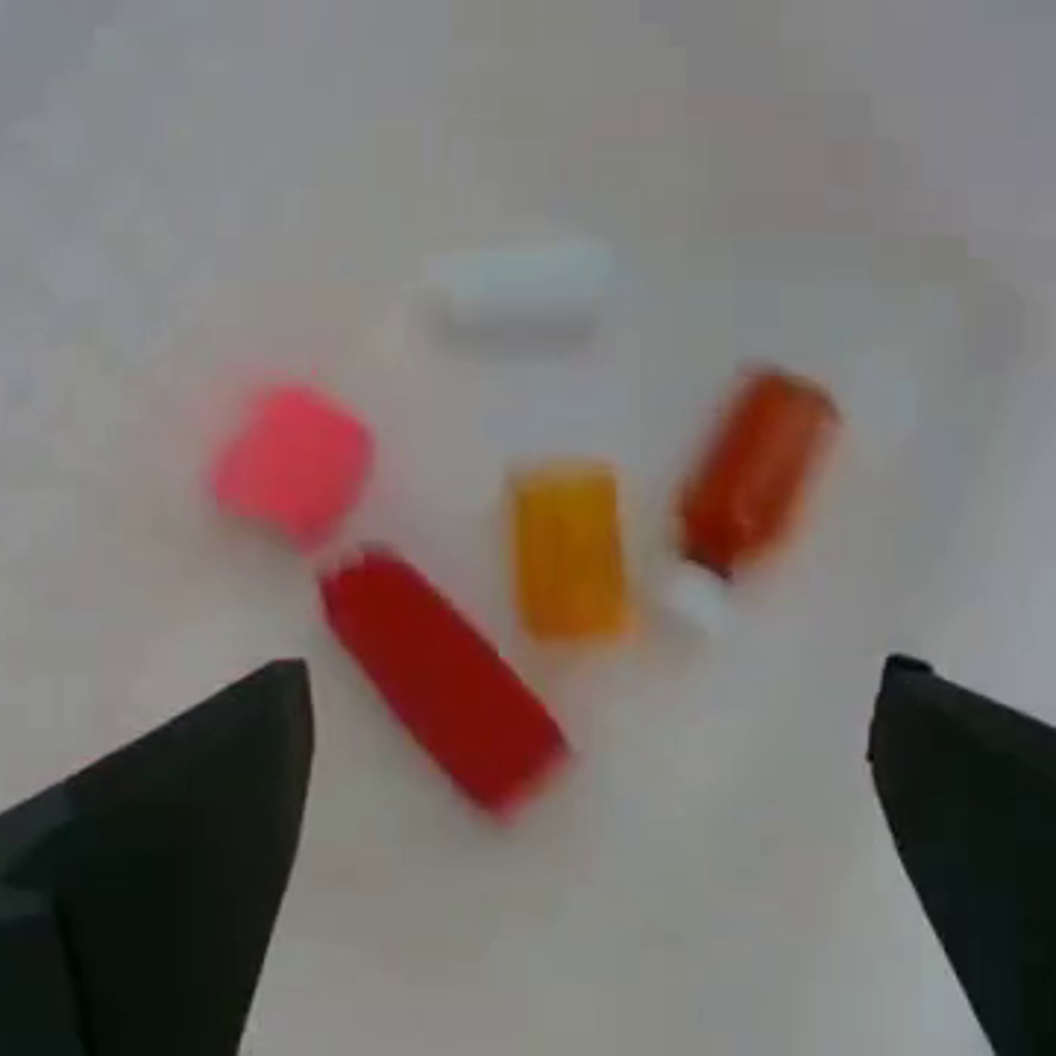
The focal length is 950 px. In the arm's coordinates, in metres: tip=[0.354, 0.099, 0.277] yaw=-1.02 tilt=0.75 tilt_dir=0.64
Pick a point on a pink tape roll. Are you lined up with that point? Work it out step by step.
Pink tape roll: at (288, 462)
Spot straight below the gripper: (595, 864)
Gap right in the picture: about -0.123 m
Gap up in the picture: about 0.159 m
Picture right, in the arm's axes = (cos(yaw), sin(yaw)) = (cos(-1.02), sin(-1.02)) = (0.523, -0.852)
Picture up, in the arm's axes = (-sin(yaw), cos(yaw)) = (0.852, 0.523)
Move = gap right * picture right + gap up * picture up = -0.123 * (0.523, -0.852) + 0.159 * (0.852, 0.523) = (0.071, 0.188) m
Target = tip + move = (0.354, 0.099) + (0.071, 0.188) = (0.425, 0.287) m
Distance to move = sqrt(0.071^2 + 0.188^2) = 0.201 m
Lined up (within 0.02 m)? 0.201 >= 0.02, so no
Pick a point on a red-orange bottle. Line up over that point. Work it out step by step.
Red-orange bottle: at (761, 464)
Spot straight below the gripper: (595, 864)
Gap right in the picture: about 0.075 m
Gap up in the picture: about 0.157 m
Picture right, in the arm's axes = (cos(yaw), sin(yaw)) = (cos(-1.02), sin(-1.02)) = (0.523, -0.852)
Picture up, in the arm's axes = (-sin(yaw), cos(yaw)) = (0.852, 0.523)
Move = gap right * picture right + gap up * picture up = 0.075 * (0.523, -0.852) + 0.157 * (0.852, 0.523) = (0.173, 0.018) m
Target = tip + move = (0.354, 0.099) + (0.173, 0.018) = (0.527, 0.117) m
Distance to move = sqrt(0.173^2 + 0.018^2) = 0.174 m
Lined up before moving (within 0.02 m)? 0.174 >= 0.02, so no
